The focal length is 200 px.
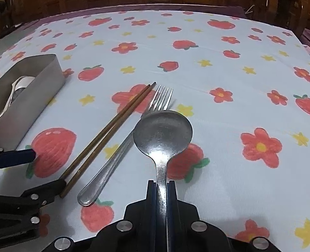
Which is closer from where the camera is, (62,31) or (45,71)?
(45,71)

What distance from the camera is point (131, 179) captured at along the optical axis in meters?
0.198

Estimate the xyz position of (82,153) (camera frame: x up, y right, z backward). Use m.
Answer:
(-0.032, -0.087, -0.223)

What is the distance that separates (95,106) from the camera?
28.0 cm

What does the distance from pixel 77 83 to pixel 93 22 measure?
37.0 cm

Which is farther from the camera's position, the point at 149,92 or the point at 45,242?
the point at 149,92

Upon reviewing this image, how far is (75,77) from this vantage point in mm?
343

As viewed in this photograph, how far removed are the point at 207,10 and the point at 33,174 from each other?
1090 millimetres

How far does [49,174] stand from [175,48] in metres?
0.322

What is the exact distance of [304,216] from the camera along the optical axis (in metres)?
0.147

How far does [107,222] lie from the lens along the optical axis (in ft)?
0.551

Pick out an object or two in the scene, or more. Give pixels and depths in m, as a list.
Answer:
- desk (259, 76): 0.306 m

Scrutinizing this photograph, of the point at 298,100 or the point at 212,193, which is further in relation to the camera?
the point at 298,100

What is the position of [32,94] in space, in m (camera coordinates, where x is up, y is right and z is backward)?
(0.050, -0.186, -0.258)

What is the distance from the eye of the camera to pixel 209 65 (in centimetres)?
33.2

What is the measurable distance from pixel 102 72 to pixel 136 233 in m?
0.317

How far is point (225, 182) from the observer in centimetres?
18.7

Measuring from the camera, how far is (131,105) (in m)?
0.272
